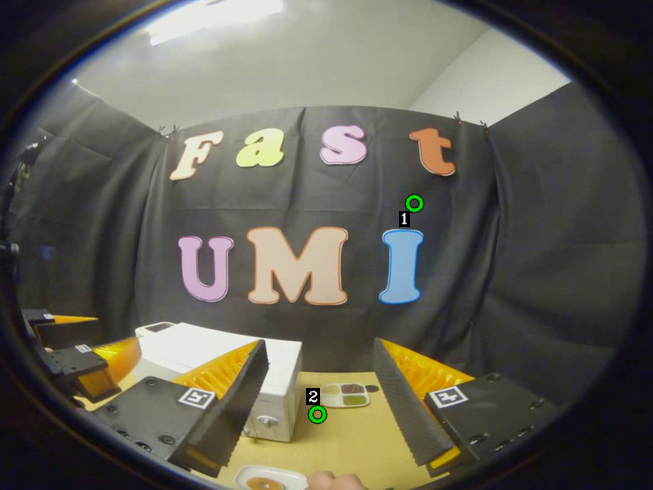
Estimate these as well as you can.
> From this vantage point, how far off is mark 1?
77.6 centimetres
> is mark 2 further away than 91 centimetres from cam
no
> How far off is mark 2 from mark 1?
88.7 centimetres
